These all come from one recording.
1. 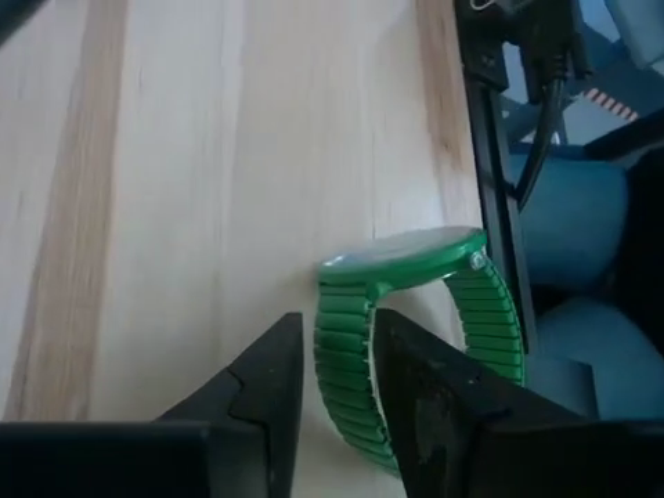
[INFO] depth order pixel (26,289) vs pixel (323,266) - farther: pixel (323,266)
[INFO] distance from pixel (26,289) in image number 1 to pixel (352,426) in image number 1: 0.077 m
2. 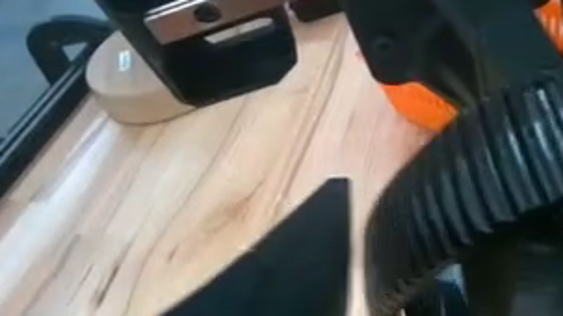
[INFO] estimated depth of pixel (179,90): 0.159 m
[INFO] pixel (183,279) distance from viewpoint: 0.387 m
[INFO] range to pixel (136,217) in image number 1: 0.107 m
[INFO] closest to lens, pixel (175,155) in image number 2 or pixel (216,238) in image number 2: pixel (216,238) in image number 2
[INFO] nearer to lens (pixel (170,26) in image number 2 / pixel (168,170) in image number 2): pixel (170,26) in image number 2
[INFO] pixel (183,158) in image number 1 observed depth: 0.118 m
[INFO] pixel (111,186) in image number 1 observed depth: 0.106 m
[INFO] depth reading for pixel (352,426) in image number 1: 0.102 m
